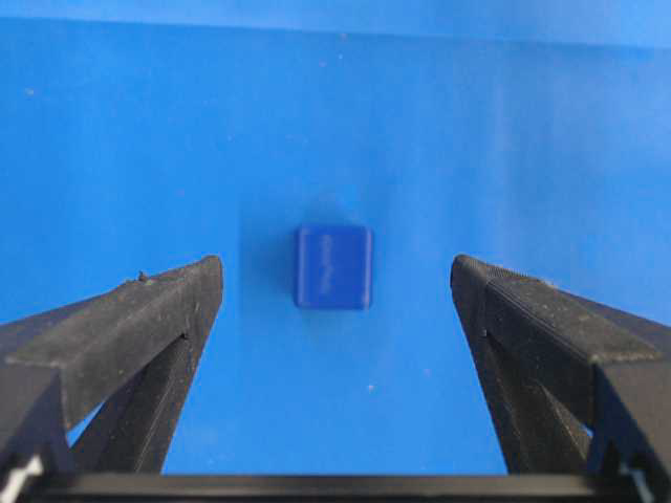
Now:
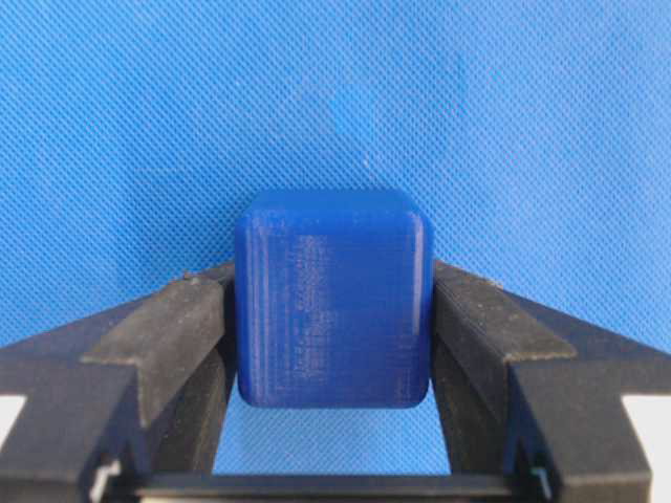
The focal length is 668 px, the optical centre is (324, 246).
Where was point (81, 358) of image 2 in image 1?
on the gripper
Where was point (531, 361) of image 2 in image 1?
on the gripper
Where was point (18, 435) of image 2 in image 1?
on the gripper
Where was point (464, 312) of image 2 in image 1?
on the gripper
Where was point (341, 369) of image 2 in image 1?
[339, 298]
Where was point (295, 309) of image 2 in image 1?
[322, 272]
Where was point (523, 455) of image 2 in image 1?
on the gripper
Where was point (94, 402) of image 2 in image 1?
on the gripper
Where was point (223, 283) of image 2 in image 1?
on the gripper
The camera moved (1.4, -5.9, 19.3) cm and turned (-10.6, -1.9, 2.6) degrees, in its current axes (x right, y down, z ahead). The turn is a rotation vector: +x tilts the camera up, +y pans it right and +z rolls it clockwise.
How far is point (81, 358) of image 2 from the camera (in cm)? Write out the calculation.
In image 1: it moves with the camera, so can't triangulate
Depth ≈ 9.5 cm
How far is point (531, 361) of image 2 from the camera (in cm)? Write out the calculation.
In image 1: it moves with the camera, so can't triangulate
Depth ≈ 9.3 cm
